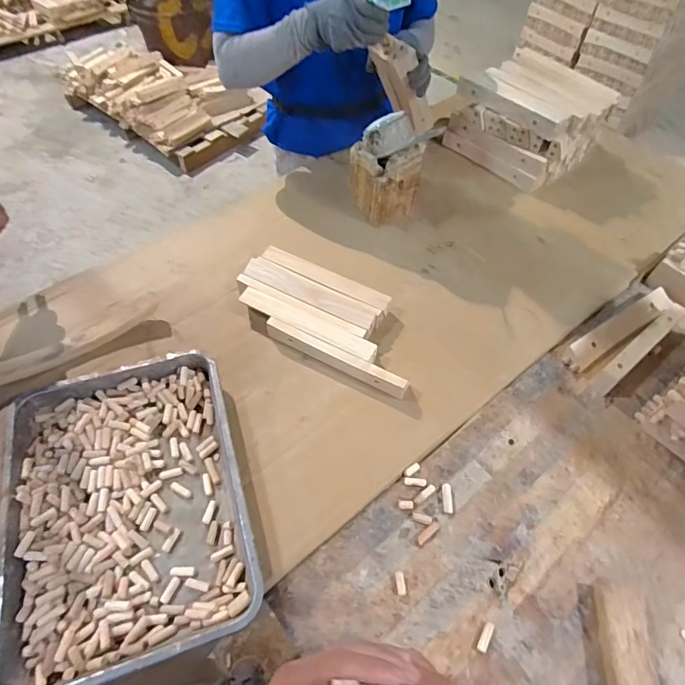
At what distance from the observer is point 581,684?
53.0 centimetres

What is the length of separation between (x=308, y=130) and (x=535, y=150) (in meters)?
0.507

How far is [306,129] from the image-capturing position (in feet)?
3.514

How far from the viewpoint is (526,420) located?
716 millimetres

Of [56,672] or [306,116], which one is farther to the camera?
[306,116]

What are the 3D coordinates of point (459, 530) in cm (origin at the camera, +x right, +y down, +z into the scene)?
(15.8, 25.4, 62.1)

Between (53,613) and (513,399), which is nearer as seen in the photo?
(53,613)

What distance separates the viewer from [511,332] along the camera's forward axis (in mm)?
816

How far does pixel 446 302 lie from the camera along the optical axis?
2.789ft

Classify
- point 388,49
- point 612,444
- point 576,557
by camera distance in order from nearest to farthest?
point 576,557 < point 612,444 < point 388,49

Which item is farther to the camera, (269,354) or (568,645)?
(269,354)

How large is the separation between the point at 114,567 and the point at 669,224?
119.3cm

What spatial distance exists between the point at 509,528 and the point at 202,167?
2.331 metres

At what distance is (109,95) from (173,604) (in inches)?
101.03

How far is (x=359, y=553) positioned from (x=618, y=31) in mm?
2124

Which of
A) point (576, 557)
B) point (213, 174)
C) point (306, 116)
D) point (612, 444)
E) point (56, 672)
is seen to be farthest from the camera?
point (213, 174)

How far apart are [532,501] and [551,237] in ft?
1.867

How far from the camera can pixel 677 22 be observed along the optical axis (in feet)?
5.428

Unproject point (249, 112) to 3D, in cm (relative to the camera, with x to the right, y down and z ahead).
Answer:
(-49.0, -121.4, 242.2)

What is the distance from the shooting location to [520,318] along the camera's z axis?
831 mm

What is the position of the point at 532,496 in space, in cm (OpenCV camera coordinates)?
(26.9, 21.8, 65.3)

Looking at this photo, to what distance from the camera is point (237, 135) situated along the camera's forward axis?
2.398 meters

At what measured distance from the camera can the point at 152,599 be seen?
1.846ft
